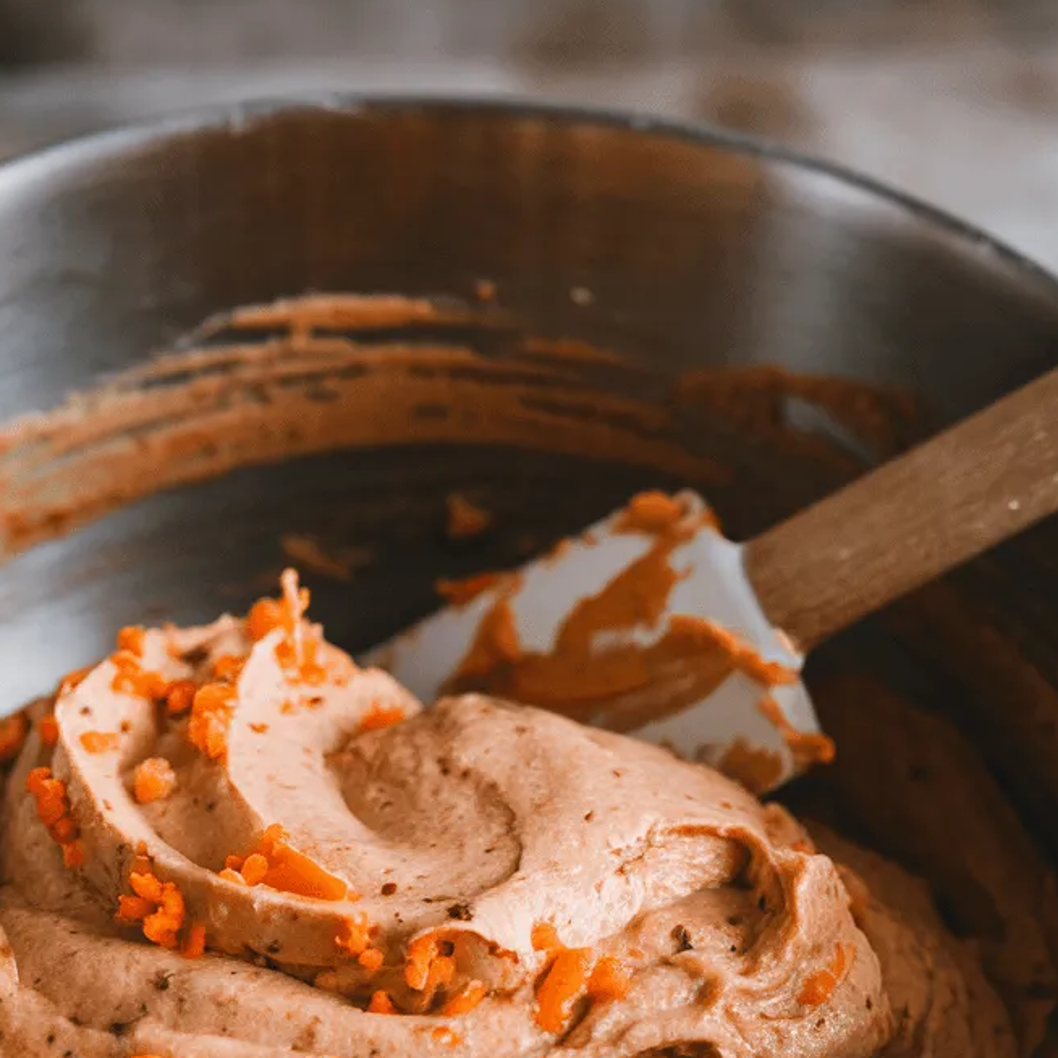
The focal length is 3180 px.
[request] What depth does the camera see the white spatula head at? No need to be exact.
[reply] 45 centimeters
